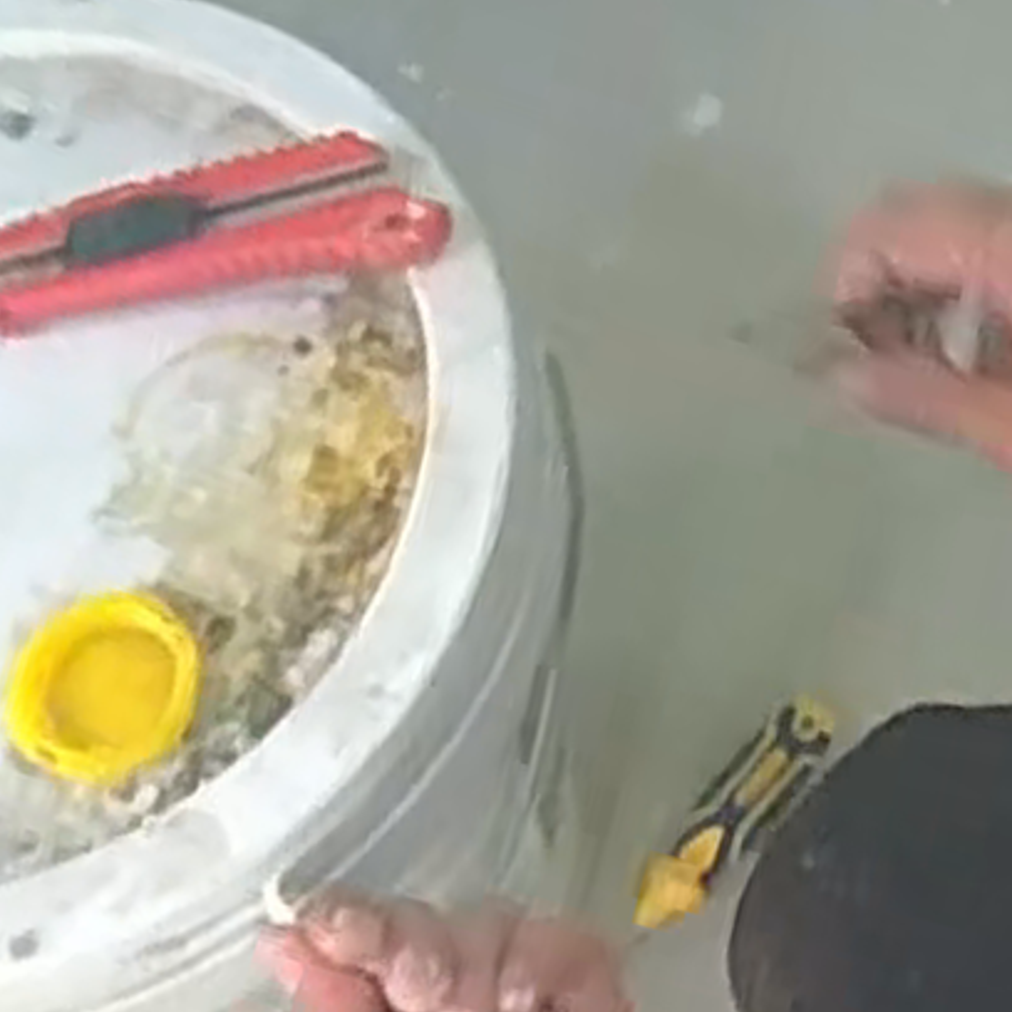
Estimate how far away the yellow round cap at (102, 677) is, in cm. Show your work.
Endpoints: (2, 690), (201, 689)
Physical span: about 4.7 cm
Apparent span = sqrt((201 - 2)^2 + (690 - 689)^2) = 199 px
Focal length: about 1910 px
Distance from the camera = focal length * physical span / apparent span = 1910 * 4.7 / 199 = 45.1 cm
